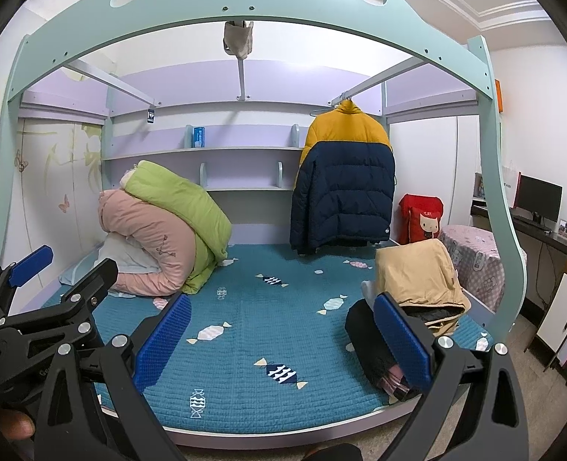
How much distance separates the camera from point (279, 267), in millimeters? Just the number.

1199

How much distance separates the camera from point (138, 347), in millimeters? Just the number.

69

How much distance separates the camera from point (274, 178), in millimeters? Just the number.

1346

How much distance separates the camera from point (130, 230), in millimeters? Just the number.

802

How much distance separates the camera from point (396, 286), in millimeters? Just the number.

479

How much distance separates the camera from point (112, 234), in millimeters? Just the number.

851

